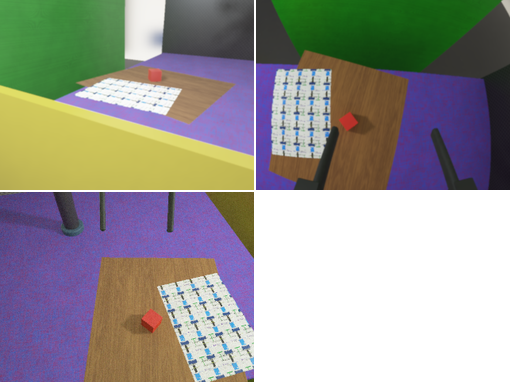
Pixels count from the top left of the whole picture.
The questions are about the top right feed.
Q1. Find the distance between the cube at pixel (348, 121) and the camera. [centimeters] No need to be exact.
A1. About 42cm from the camera.

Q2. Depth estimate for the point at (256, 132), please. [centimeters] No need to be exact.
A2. 37cm or so.

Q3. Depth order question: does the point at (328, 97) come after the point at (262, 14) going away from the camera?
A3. No.

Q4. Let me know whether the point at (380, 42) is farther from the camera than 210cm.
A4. No.

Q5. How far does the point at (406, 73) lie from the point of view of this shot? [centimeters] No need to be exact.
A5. About 55cm from the camera.

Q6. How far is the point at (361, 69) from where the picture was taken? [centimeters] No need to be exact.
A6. That's 51cm.

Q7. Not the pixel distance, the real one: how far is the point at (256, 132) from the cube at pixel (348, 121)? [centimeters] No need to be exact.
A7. Approximately 34cm.

